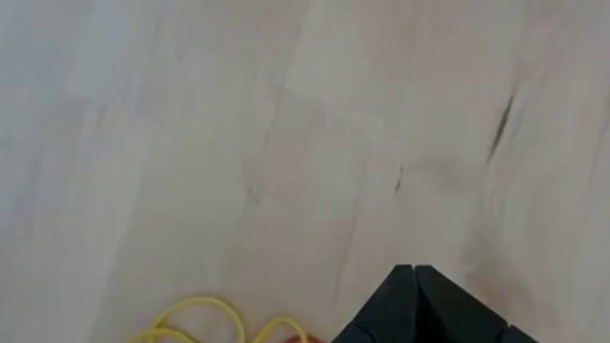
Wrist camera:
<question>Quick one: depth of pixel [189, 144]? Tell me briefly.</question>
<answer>In this image, the depth of pixel [189, 144] is roughly 0.205 m.</answer>
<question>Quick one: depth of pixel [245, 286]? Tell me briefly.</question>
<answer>In this image, the depth of pixel [245, 286] is roughly 0.191 m.</answer>
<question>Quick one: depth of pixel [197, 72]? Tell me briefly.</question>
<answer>In this image, the depth of pixel [197, 72] is roughly 0.210 m.</answer>
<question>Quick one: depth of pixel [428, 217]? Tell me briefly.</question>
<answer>In this image, the depth of pixel [428, 217] is roughly 0.189 m.</answer>
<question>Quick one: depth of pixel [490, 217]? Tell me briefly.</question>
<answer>In this image, the depth of pixel [490, 217] is roughly 0.186 m.</answer>
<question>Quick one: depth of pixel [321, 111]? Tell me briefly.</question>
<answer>In this image, the depth of pixel [321, 111] is roughly 0.202 m.</answer>
